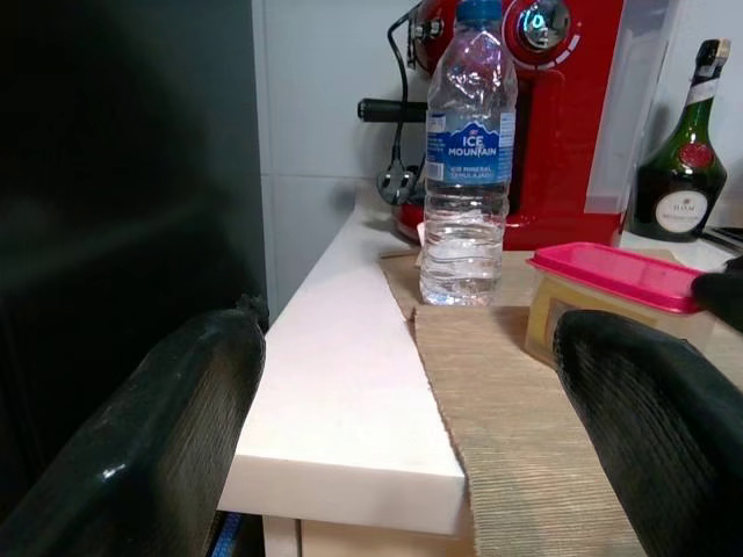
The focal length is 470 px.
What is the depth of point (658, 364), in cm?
6.8
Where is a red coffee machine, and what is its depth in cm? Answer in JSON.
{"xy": [586, 55], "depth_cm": 43.8}
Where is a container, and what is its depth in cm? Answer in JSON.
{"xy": [582, 275], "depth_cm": 25.5}
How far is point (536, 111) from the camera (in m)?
0.467
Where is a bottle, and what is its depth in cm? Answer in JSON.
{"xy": [473, 92], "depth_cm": 30.4}
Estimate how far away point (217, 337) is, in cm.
7.6
